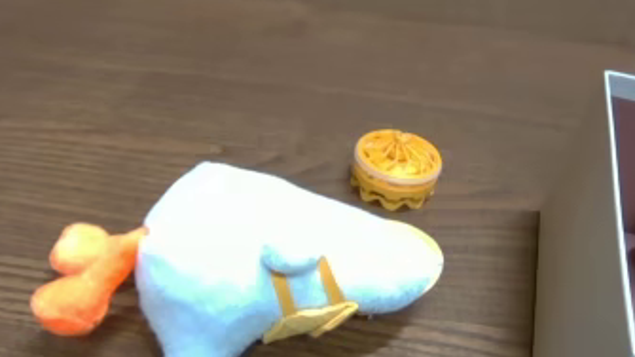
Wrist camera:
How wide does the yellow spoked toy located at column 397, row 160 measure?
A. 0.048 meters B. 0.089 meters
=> A.
